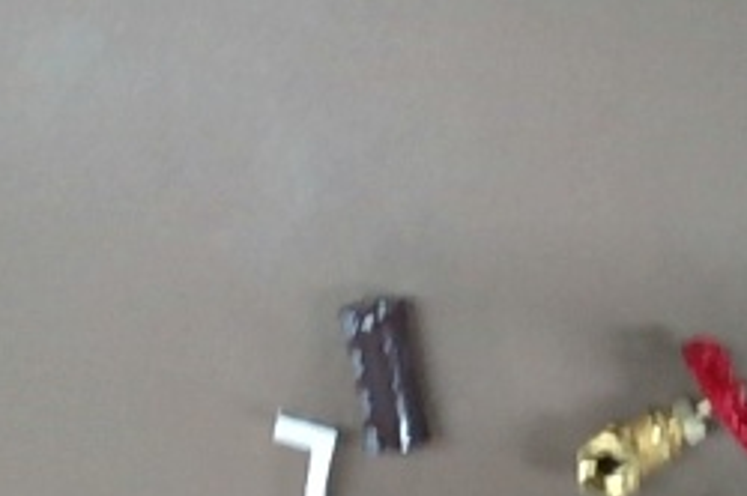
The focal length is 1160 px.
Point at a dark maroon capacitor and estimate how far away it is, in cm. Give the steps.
Location: (383, 339)
Endpoints: (373, 297), (399, 453)
Apparent size = √((399 - 373)² + (453 - 297)²) = 158 px
Physical size ≈ 6.4 cm
Distance from the camera = focal length × physical size / apparent size = 1160 × 6.4 / 158 = 47.0 cm
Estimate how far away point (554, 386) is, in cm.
49.0
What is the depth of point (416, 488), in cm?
49.9
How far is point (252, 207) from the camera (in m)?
0.50
